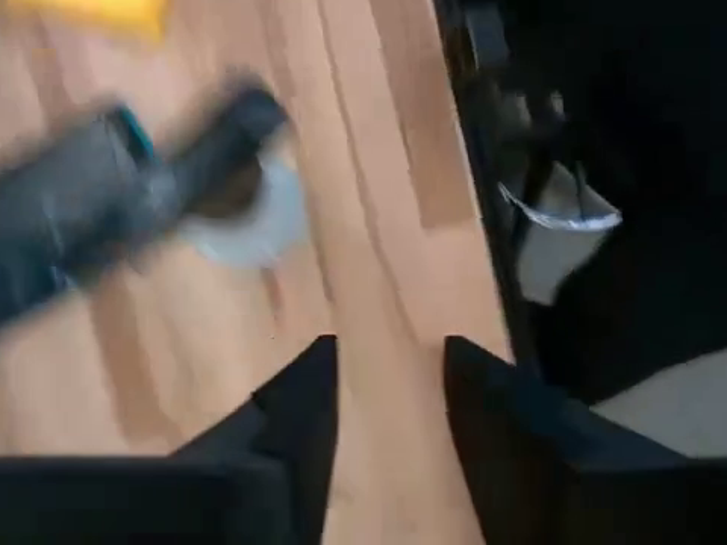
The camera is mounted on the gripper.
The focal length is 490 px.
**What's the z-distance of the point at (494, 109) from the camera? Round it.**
I'd say 0.39 meters.

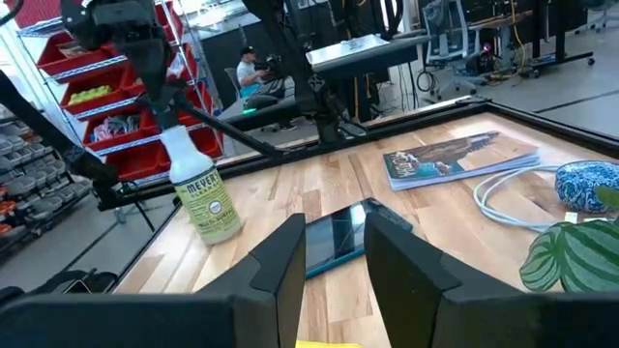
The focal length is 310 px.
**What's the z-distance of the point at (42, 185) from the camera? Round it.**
I'd say 3.67 meters.

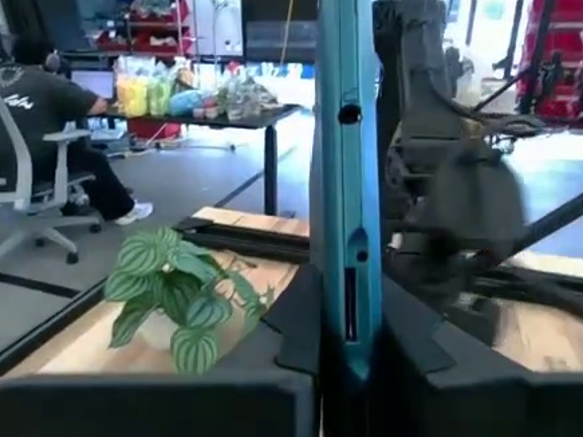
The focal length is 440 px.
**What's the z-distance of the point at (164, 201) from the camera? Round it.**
I'd say 3.01 meters.

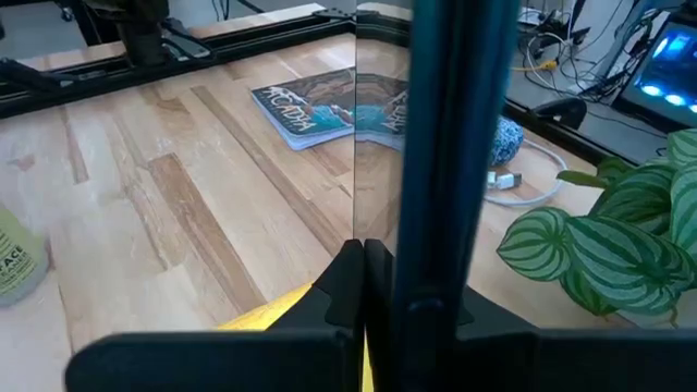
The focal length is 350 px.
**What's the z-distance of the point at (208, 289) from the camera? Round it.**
I'd say 0.30 meters.

